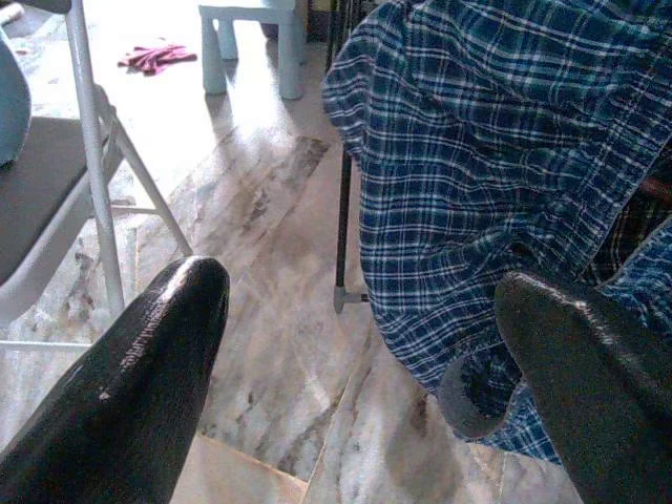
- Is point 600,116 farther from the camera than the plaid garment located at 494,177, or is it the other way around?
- The plaid garment located at 494,177, it's more distant.
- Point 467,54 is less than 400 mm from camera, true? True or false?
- true
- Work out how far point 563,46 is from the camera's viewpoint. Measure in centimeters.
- It's about 20.5 cm away.
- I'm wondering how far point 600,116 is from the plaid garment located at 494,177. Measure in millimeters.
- 67 mm
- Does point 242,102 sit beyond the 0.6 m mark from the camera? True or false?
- true
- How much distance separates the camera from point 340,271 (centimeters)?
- It's about 75.6 cm away.
